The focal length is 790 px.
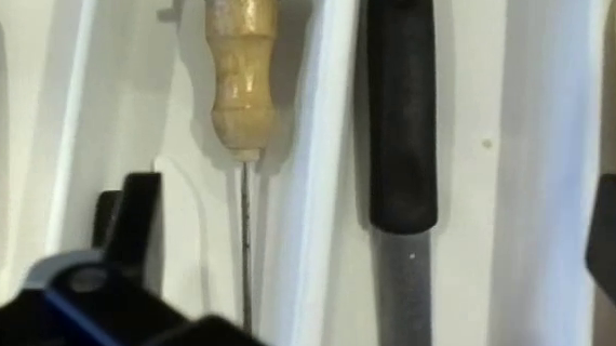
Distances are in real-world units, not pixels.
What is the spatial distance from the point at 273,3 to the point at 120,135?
0.272ft

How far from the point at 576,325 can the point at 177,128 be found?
0.544 feet

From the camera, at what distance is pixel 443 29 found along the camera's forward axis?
1.094 ft

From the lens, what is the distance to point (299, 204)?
0.296 meters

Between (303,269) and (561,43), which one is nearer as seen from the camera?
(303,269)

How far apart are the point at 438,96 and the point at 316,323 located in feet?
0.360

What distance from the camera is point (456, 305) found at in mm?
321

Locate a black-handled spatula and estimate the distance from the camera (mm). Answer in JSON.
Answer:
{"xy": [404, 80], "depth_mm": 315}

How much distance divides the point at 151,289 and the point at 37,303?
0.083 feet

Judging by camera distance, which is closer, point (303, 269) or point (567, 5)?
point (303, 269)

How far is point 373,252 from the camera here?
320mm

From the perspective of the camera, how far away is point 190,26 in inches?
12.97

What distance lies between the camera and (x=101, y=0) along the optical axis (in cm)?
29.5

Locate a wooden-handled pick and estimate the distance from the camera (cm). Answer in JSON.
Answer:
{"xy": [241, 69], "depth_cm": 30.5}

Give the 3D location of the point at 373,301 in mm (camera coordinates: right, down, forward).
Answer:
(25, 49, 318)

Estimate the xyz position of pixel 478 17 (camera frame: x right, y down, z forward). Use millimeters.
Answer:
(70, -65, 336)

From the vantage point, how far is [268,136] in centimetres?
31.3

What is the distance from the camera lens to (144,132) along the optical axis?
0.324m
